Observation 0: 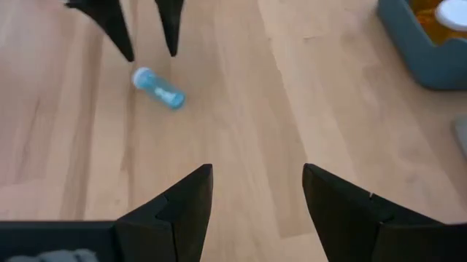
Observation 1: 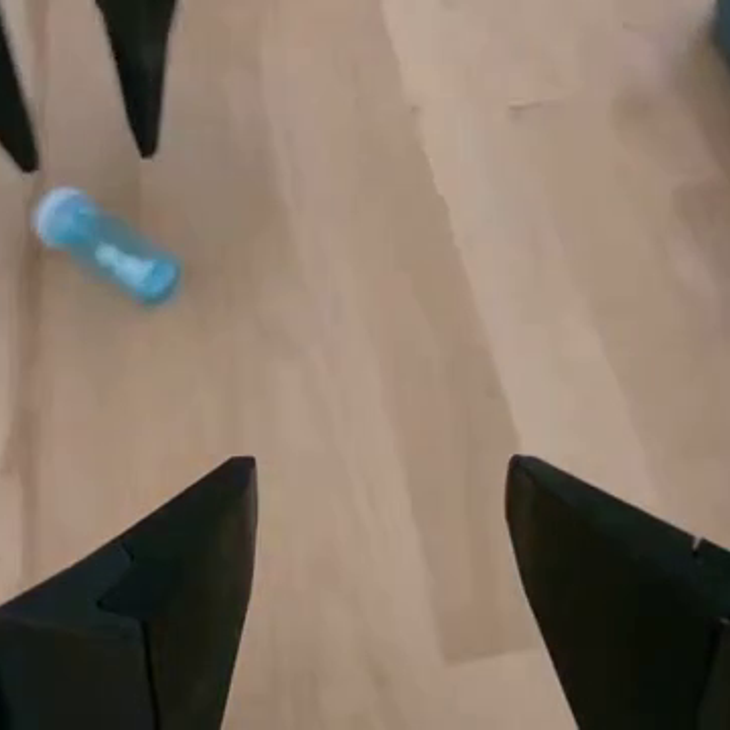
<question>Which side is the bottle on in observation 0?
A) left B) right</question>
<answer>A</answer>
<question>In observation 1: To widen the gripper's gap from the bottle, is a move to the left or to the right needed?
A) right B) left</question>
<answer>A</answer>
